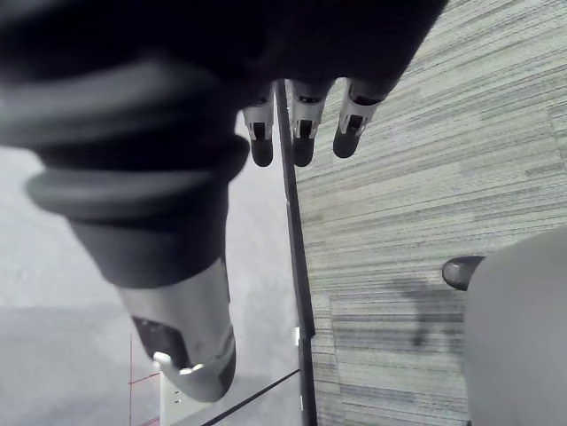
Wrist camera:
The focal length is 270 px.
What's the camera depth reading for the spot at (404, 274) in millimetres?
Maybe 638 mm.
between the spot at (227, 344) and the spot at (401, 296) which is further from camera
That's the spot at (401, 296).
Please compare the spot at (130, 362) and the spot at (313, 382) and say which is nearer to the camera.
That would be the spot at (130, 362).
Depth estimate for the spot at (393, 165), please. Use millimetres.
I'd say 693 mm.
